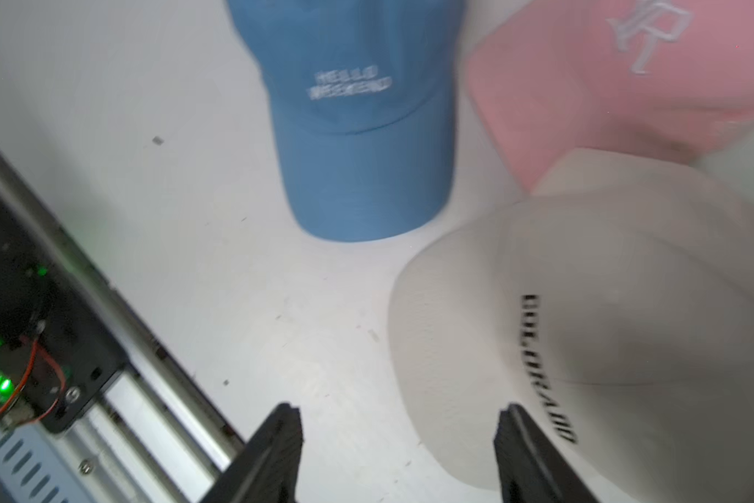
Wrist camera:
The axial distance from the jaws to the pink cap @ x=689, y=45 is 18.1 centimeters.
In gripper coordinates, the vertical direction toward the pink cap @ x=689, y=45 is up.
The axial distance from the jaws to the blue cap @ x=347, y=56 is 17.8 centimeters.
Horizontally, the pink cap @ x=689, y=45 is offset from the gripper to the right.
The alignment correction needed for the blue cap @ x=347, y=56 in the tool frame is 3.0 centimeters to the left and 6.7 centimeters up.
